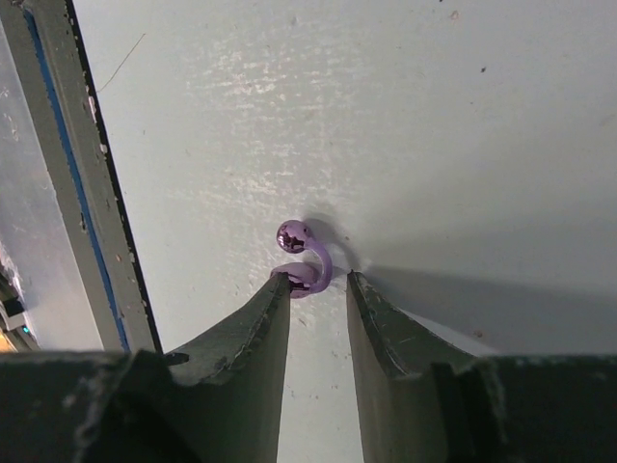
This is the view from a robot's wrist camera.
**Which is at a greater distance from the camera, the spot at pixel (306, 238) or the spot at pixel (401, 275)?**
spot at pixel (306, 238)

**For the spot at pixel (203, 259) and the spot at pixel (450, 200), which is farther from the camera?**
spot at pixel (203, 259)

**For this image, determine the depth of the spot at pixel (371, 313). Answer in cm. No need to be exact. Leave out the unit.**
10

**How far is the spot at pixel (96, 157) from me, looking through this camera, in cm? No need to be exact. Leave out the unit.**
28

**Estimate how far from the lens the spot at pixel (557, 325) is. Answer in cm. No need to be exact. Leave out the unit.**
11

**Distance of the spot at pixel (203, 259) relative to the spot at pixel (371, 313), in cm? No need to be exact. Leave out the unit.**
14

